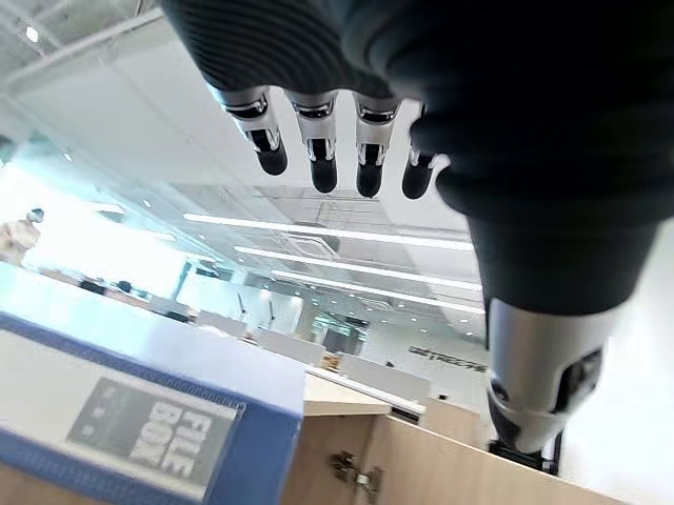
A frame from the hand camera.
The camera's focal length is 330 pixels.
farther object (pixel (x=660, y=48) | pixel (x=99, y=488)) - pixel (x=99, y=488)
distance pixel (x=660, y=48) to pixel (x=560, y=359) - 6cm
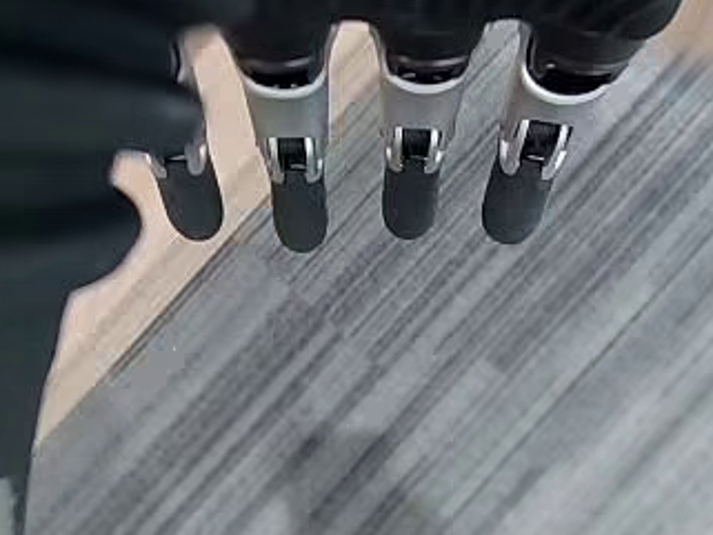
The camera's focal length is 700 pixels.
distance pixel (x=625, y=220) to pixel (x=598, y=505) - 26cm
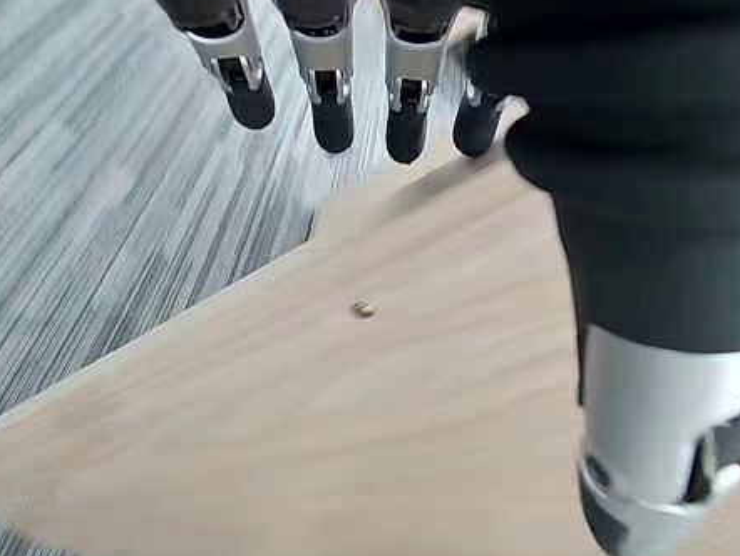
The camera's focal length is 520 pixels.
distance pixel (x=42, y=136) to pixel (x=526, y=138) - 93cm
